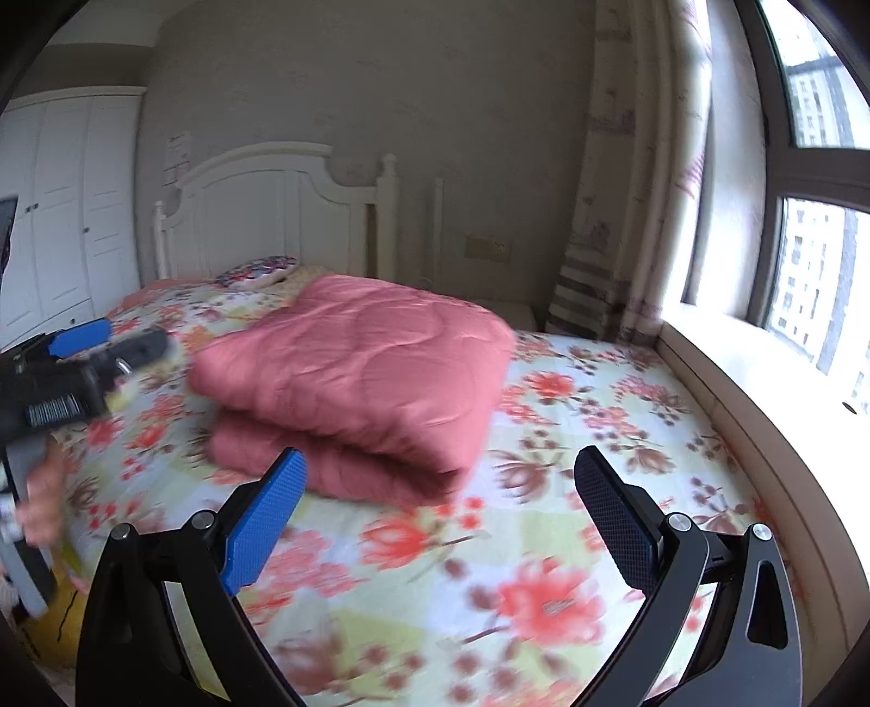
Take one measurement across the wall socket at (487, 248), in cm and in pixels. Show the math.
Real span ≈ 17.4 cm
Opposite edges: (465, 246), (510, 252)
Span in the image = sqrt((510 - 465)^2 + (252 - 246)^2) = 45 px
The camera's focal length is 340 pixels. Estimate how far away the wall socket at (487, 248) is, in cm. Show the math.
Depth = focal length * real span / span in the image = 340 * 17.4 / 45 = 131.5 cm
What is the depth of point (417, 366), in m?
0.253
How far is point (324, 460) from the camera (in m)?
0.251
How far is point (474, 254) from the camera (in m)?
1.257
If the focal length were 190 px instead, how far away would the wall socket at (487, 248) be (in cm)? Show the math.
Depth = focal length * real span / span in the image = 190 * 17.4 / 45 = 73.5 cm
